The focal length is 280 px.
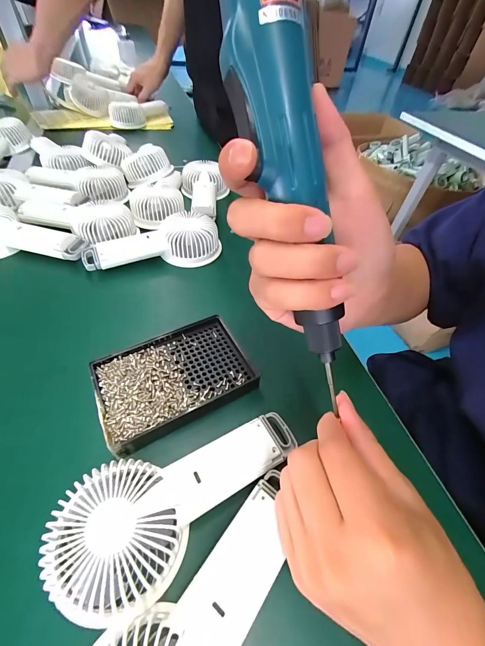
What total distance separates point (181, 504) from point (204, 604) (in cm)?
5.2

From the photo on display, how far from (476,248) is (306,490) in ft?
0.896

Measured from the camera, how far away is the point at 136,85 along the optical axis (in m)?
0.754

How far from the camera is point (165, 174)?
49.6cm

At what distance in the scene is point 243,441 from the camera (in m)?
0.228

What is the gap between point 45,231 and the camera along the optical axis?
37.8 centimetres

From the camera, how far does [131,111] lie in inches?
26.56

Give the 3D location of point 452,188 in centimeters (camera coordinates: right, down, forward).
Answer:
(106.2, -68.3, 143.0)

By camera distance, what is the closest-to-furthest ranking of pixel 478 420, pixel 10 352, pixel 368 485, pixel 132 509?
pixel 368 485 < pixel 132 509 < pixel 478 420 < pixel 10 352

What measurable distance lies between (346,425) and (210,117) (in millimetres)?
787

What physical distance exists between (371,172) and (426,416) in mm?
1440

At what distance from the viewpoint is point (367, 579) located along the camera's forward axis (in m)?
0.119

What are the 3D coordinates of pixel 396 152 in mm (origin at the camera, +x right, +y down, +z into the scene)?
(868, -960, 1589)

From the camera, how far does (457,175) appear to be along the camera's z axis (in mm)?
1401

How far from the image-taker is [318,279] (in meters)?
0.146

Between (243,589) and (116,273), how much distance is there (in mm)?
343

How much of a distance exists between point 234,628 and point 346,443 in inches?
4.73

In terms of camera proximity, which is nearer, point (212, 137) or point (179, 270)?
point (179, 270)

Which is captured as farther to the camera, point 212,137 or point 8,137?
point 212,137

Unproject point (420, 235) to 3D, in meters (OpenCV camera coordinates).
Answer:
(0.211, -0.104, 0.335)

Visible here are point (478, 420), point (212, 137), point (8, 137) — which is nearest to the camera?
point (478, 420)

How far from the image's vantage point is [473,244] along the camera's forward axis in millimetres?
270
